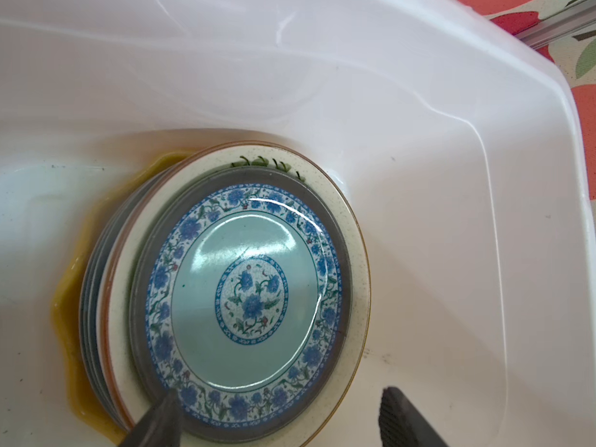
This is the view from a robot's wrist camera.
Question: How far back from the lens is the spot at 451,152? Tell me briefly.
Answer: The spot at 451,152 lies at roughly 24.3cm from the camera.

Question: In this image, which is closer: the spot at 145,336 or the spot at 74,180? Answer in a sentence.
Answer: For the spot at 145,336 versus the spot at 74,180, closer to the camera is the spot at 145,336.

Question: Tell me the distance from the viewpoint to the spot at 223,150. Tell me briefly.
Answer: The spot at 223,150 is at a depth of 18.1cm.

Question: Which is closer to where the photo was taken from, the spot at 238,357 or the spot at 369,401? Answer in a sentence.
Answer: In this photo, of the spot at 238,357 and the spot at 369,401, the one closer to the camera is the spot at 238,357.

